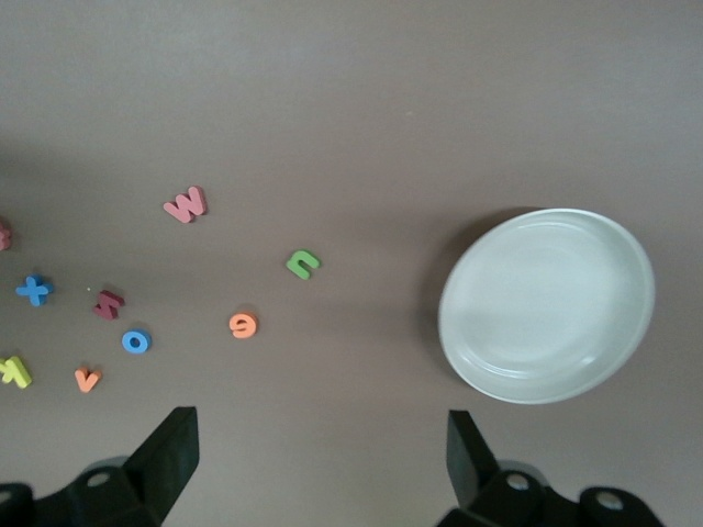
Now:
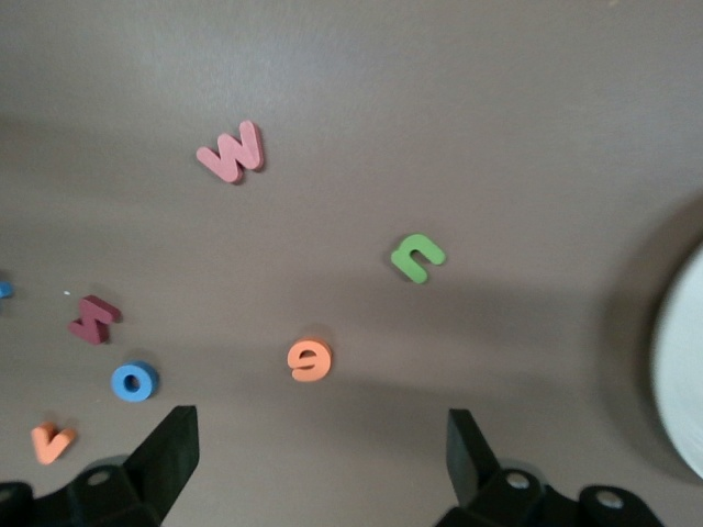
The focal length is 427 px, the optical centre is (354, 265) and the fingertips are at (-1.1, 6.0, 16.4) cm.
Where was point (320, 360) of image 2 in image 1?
[250, 325]
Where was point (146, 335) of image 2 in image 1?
[141, 313]
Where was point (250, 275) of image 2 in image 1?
[203, 275]
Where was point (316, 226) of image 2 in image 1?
[241, 246]
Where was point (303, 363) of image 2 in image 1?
[239, 327]
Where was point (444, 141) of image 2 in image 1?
[314, 193]
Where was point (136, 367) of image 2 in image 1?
[137, 332]
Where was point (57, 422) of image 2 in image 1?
[89, 367]
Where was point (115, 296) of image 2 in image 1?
[120, 290]
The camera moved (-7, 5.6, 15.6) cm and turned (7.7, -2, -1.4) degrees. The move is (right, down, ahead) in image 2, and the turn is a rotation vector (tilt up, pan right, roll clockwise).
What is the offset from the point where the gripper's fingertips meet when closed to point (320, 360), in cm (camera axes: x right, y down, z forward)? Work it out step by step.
In image 1: (250, 325)
Lens distortion: small
Without the rotation = (250, 325) rotated by (-7.7, 2, 1.4) degrees = (261, 382)
Parallax in x = 261 - 320 = -59 px
Pixels from centre = 261 - 354 = -93 px
Depth = (focal length × move right - pixels from centre × move ahead) / parallax = (427 × (-7) - (-93) × 15.6) / (-59) = (-2989 - (-1450.8)) / (-59) = -1538.2 / (-59) = 26.1 cm
Right of the camera = (x - centre x) × depth / focal length = (320 - 354) × 26.1 / 427 = -2.1 cm
Down from the camera = (y - centre y) × depth / focal length = (360 - 265) × 26.1 / 427 = 5.8 cm
Offset = (right, down, depth) - fingertips = (-2.1, 5.8, 26.1) - (-1.1, 6.0, 16.4) = (-1.0, -0.2, 9.7) cm
Between the fingers? no
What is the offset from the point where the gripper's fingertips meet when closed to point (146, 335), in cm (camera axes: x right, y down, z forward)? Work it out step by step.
In image 1: (141, 313)
Lens distortion: small
Without the rotation = (141, 313) rotated by (-7.7, 2, 1.4) degrees = (153, 366)
Parallax in y = 366 - 335 = 31 px
Pixels from centre = 366 - 265 = 101 px
Depth = (focal length × move down - pixels from centre × move ahead) / parallax = (427 × 5.6 - 101 × 15.6) / 31 = (2391.2 - 1575.6) / 31 = 815.6 / 31 = 26.3 cm
Right of the camera = (x - centre x) × depth / focal length = (146 - 354) × 26.3 / 427 = -12.8 cm
Down from the camera = (y - centre y) × depth / focal length = (335 - 265) × 26.3 / 427 = 4.3 cm
Offset = (right, down, depth) - fingertips = (-12.8, 4.3, 26.3) - (-1.1, 6.0, 16.4) = (-11.7, -1.7, 9.9) cm
Between the fingers? no
